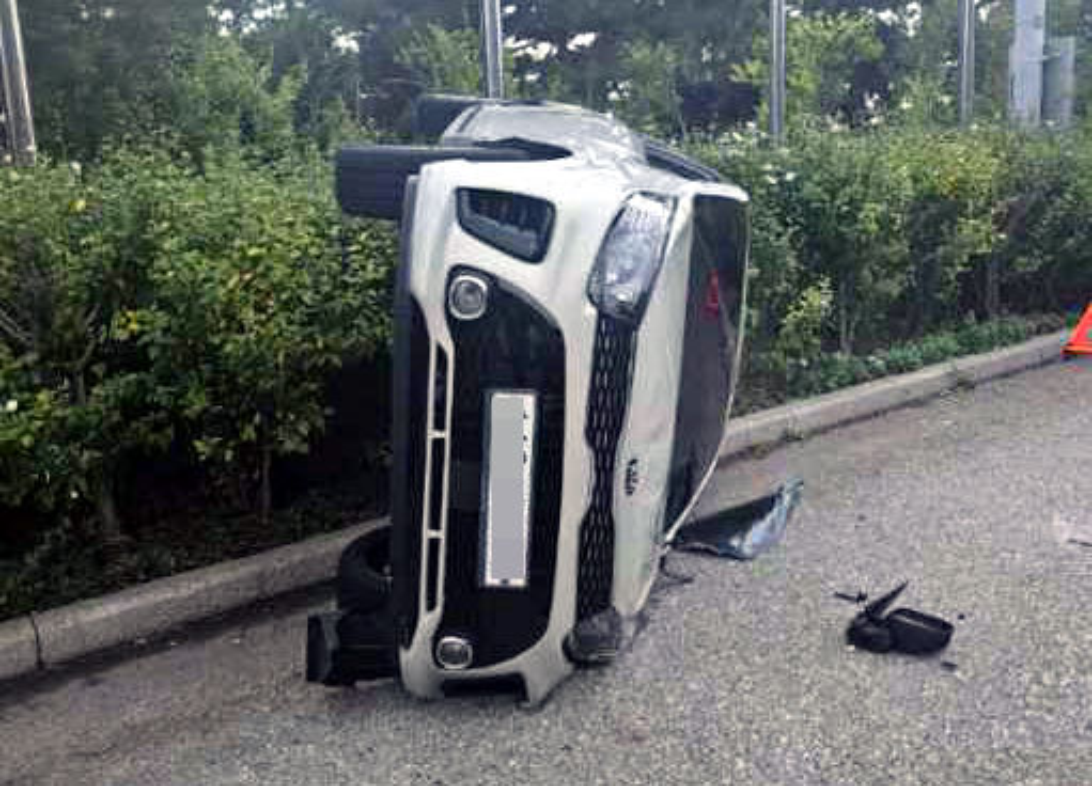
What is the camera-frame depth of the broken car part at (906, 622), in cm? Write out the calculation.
Edges: (846, 630), (954, 630)
Physical size across the line of sight ≈ 32.1 cm
Size in pixels = 954 − 846 = 108 px
Focal length ≈ 1180 px
Depth = focal length × physical size ÷ size in pixels = 1180 × 32.1 ÷ 108 = 350.7 cm
